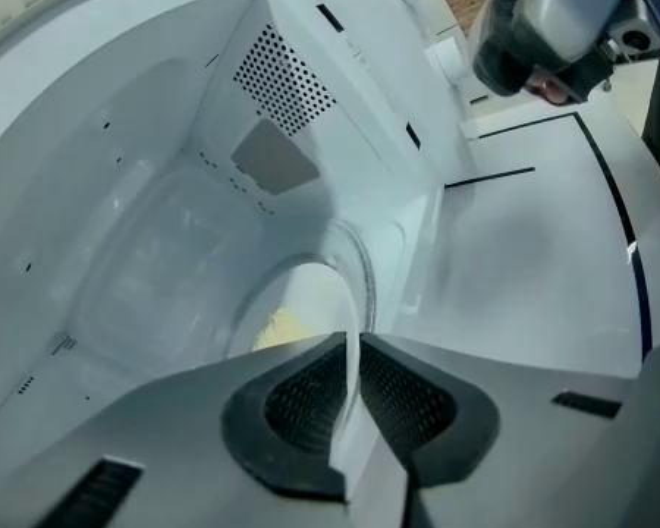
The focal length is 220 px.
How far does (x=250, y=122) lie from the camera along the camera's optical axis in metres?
0.160

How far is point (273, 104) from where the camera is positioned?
136mm

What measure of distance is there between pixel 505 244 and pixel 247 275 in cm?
31.1

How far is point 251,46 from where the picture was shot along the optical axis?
94 mm

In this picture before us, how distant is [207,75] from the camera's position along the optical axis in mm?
120

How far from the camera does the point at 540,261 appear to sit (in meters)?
0.116

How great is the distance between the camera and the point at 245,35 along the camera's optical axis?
8.7cm

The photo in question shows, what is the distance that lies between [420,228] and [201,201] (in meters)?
0.281

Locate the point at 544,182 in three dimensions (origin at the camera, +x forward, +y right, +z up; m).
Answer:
(0.129, 0.181, 0.062)

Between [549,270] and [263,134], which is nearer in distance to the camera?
[549,270]

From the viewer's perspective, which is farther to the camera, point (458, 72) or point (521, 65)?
point (458, 72)

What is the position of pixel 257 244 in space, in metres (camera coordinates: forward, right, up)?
(0.330, -0.111, 0.028)

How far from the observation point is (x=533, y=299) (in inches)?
4.39

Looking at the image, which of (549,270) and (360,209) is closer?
(549,270)

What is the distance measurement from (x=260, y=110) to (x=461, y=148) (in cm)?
17.0

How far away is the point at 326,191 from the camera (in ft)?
0.685

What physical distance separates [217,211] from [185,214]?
1.76 inches
